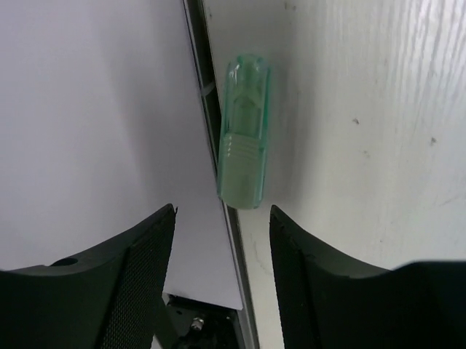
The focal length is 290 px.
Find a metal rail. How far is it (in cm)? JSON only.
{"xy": [207, 116], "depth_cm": 15.7}
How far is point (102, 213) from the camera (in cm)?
23.3
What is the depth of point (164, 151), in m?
0.177
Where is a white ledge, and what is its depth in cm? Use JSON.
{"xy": [95, 109], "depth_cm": 17.4}
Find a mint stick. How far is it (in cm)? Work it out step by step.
Location: (244, 142)
Opposite edges: (238, 209), (249, 54)
Size in the image = √((249 - 238)² + (209 - 54)²) = 155 px
Real size ≈ 8.3 cm
Distance from the camera = focal length · real size / size in the image = 290 · 8.3 / 155 = 15.5 cm
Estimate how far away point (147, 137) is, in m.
0.175
